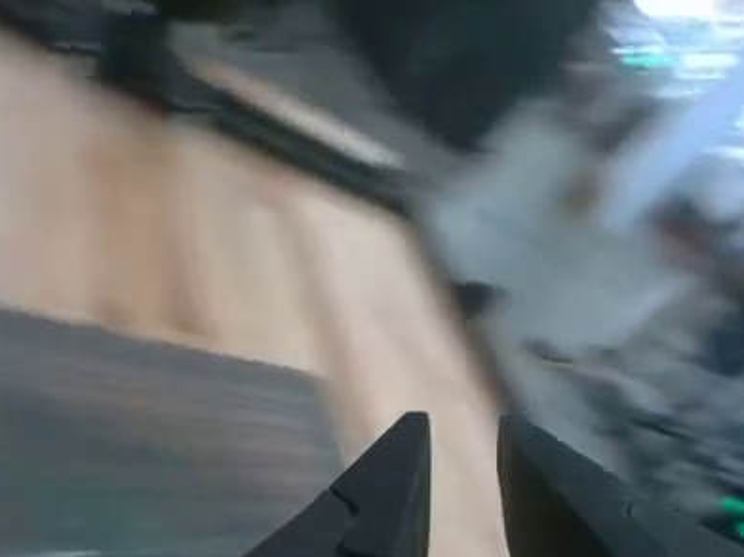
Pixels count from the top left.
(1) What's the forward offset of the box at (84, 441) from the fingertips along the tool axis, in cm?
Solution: 11.7 cm
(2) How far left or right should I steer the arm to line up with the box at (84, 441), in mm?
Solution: Left 139 mm
